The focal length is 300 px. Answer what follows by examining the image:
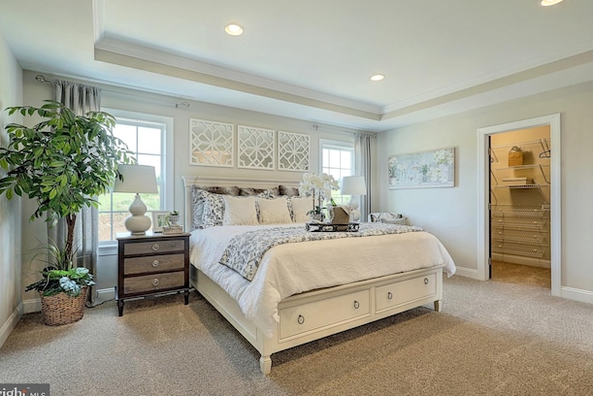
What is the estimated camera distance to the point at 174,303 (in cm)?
316

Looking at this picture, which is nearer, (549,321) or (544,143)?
(549,321)

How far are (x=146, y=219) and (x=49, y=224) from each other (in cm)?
90

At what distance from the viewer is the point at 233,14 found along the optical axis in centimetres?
241

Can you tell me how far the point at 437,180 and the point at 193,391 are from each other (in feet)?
14.2

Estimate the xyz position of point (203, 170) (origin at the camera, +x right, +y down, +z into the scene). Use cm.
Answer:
(-125, -37, 395)

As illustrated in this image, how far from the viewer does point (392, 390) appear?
1718 millimetres

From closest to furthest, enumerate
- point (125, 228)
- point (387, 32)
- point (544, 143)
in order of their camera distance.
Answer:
point (387, 32)
point (125, 228)
point (544, 143)

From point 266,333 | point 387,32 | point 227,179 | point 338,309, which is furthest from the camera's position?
point 227,179

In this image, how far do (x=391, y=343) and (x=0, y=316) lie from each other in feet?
9.81

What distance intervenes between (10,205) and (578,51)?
213 inches

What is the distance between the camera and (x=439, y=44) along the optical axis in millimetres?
2871

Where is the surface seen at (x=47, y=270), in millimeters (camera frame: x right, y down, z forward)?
(-2300, 667, 2706)

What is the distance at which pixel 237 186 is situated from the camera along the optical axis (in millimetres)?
4042

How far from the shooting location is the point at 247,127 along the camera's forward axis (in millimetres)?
4275

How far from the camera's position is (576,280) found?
3.35m

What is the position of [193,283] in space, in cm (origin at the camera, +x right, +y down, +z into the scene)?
(-121, 101, 347)

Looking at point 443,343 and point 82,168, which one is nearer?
point 443,343

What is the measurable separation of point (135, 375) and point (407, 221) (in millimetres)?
4401

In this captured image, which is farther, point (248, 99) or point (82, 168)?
point (248, 99)

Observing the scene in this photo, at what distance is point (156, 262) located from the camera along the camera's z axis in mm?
2967

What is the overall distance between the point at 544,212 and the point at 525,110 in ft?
7.13

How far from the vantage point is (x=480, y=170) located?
417cm
